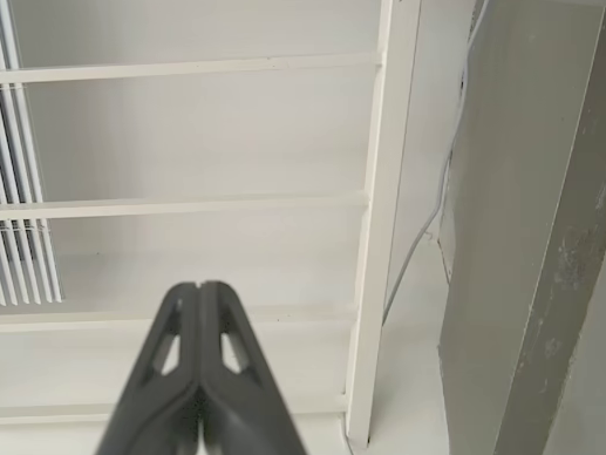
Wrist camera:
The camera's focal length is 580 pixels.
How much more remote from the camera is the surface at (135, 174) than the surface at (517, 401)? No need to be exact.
17 cm
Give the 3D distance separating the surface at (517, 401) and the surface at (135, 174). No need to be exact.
71 cm
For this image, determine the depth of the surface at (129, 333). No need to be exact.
102 cm
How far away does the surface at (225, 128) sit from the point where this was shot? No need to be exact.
102 cm
